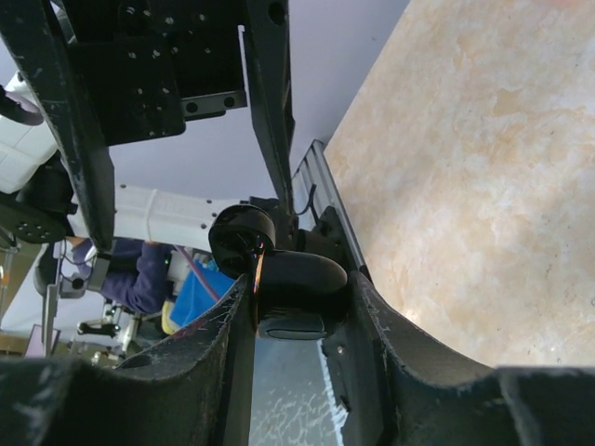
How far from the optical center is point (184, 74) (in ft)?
0.665

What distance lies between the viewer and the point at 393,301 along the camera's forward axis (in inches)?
17.27

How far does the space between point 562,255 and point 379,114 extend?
37.0cm

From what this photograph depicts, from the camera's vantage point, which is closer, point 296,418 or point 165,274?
point 296,418

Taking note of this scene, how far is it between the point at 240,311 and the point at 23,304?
388.3 centimetres

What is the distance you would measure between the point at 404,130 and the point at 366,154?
0.283 feet

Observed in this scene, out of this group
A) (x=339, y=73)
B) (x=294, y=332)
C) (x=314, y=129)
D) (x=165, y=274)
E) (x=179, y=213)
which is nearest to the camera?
(x=294, y=332)

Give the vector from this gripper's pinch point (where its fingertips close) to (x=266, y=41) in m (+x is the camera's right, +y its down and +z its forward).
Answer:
(-0.015, -0.094, 0.012)

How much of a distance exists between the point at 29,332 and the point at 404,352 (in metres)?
4.059

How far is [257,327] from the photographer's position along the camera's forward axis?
12.2 centimetres

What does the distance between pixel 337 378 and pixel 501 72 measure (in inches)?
15.09

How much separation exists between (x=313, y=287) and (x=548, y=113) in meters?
0.312

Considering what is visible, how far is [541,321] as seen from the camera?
0.920 feet

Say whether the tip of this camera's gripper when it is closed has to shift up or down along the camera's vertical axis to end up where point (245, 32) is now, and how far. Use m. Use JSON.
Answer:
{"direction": "up", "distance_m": 0.099}

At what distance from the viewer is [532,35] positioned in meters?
0.365

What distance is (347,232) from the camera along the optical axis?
0.571 metres

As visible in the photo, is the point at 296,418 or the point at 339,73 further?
the point at 339,73

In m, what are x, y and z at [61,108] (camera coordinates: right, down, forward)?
(-0.086, -0.042, 0.150)

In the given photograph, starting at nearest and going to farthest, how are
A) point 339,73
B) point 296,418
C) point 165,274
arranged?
1. point 296,418
2. point 339,73
3. point 165,274

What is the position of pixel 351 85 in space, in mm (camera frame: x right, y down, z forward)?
(101, -254, 737)

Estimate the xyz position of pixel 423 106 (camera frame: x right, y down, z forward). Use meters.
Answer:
(0.158, -0.146, 0.496)

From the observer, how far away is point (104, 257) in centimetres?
89.8

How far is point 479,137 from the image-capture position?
0.392 meters

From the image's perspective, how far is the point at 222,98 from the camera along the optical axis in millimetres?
214

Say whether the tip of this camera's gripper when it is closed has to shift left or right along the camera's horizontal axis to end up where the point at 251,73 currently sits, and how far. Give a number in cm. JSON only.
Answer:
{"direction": "left", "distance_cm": 2.2}

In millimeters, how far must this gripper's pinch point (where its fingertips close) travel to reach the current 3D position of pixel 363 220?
408
